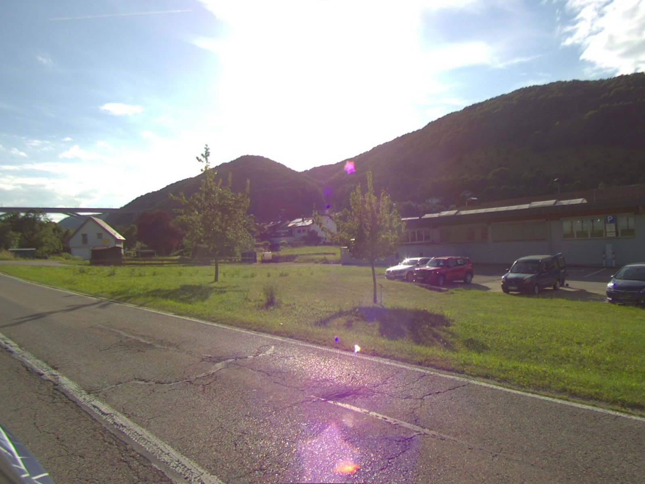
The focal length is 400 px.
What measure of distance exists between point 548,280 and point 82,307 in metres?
19.9

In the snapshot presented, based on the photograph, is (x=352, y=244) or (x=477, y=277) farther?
(x=477, y=277)

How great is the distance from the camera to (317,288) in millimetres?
19170

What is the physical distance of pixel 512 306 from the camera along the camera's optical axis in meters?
15.7

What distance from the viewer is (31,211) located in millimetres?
67606

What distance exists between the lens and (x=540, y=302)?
656 inches

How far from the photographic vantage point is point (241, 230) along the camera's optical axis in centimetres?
2272

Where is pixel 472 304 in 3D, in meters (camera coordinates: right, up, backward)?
(6.18, -2.49, -16.46)

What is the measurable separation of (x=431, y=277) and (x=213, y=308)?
50.2 ft

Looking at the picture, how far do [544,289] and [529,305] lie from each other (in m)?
4.97

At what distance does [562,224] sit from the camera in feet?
106

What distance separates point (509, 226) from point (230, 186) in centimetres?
2613

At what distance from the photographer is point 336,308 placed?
36.6ft

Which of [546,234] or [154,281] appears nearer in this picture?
[154,281]

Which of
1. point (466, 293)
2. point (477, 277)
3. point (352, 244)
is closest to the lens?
point (352, 244)

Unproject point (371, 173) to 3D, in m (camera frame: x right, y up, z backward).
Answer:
(1.76, 2.37, -14.30)

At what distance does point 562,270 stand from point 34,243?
76.6 metres

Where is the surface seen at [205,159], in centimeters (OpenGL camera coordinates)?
(-635, 432, -2185)

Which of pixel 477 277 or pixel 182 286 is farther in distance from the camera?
pixel 477 277

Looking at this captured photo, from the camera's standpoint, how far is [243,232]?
73.9ft

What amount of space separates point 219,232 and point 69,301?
9.98 metres

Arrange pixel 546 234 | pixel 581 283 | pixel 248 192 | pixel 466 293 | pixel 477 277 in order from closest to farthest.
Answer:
pixel 466 293 → pixel 248 192 → pixel 581 283 → pixel 477 277 → pixel 546 234

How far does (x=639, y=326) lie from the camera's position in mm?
10408
